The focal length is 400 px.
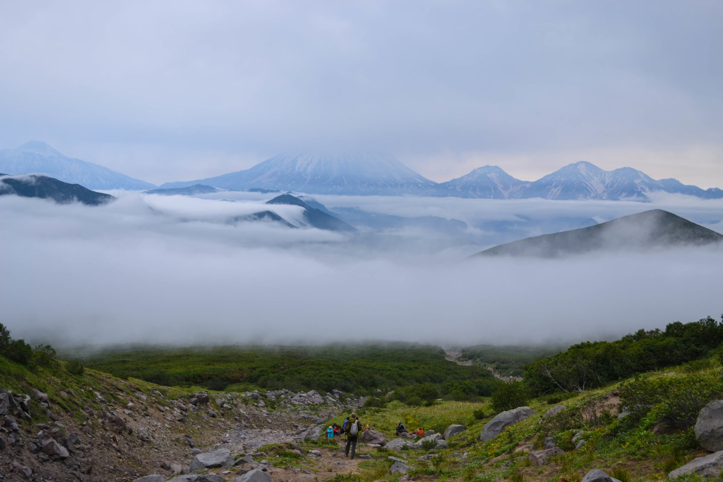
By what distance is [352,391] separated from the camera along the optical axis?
2060 inches

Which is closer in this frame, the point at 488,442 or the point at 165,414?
the point at 488,442

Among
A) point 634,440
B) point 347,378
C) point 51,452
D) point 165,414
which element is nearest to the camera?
point 634,440

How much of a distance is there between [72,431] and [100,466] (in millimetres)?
2156

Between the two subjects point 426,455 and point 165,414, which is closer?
point 426,455

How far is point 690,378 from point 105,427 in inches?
981

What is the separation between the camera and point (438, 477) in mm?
15023

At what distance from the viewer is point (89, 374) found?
2477cm

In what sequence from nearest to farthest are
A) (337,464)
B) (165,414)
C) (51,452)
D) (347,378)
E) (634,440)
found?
(634,440), (51,452), (337,464), (165,414), (347,378)

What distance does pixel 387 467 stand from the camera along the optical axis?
17.7 m

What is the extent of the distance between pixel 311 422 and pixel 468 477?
2375 centimetres

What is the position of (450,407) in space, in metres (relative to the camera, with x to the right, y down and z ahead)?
(7.77, 14.46, 35.12)

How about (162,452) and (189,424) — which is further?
(189,424)

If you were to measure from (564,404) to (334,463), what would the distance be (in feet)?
40.0

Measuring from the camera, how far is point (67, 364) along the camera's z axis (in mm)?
24062

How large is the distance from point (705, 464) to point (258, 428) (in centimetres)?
2913

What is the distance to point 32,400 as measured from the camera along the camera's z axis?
677 inches

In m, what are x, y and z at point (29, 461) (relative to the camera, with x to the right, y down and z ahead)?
(-11.76, 7.81, 14.34)

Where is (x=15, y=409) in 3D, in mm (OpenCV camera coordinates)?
(-13571, 6614, 15891)

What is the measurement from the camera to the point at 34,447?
14938mm

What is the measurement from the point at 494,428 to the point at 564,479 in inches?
387

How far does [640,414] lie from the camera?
44.7ft

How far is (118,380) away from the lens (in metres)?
27.9
